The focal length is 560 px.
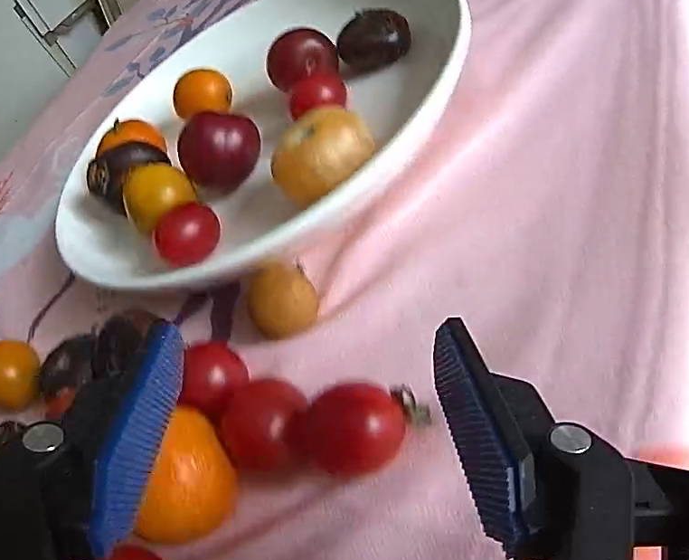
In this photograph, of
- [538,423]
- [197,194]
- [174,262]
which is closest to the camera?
[538,423]

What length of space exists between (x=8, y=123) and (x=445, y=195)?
1446mm

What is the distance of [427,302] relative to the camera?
0.638 feet

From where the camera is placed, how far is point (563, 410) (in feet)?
0.482

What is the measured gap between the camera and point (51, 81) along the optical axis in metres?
1.362

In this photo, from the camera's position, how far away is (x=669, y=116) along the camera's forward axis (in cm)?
18.6

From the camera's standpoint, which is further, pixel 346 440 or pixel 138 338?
pixel 138 338

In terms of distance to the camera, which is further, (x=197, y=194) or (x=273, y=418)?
(x=197, y=194)

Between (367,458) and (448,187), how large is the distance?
0.385 ft

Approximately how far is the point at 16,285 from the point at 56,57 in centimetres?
135.6

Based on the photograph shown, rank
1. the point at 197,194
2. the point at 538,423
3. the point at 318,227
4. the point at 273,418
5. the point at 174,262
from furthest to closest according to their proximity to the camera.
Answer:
the point at 197,194 > the point at 174,262 > the point at 318,227 > the point at 273,418 > the point at 538,423

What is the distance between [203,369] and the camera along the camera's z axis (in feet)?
0.612

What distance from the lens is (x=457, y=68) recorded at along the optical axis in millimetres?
209

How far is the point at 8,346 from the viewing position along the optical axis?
0.805ft

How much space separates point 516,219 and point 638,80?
0.292 ft

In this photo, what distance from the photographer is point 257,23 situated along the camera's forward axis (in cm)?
36.1

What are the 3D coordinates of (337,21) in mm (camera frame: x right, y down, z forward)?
(-3, -167, 334)

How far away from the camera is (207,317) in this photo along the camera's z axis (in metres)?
0.239

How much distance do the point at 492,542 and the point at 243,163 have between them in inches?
7.72

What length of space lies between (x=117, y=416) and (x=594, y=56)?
0.244 meters

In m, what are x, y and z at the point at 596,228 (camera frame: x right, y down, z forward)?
(0.087, -0.015, 0.177)

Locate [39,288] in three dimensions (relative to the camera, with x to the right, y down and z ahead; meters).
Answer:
(-0.195, 0.011, 0.322)
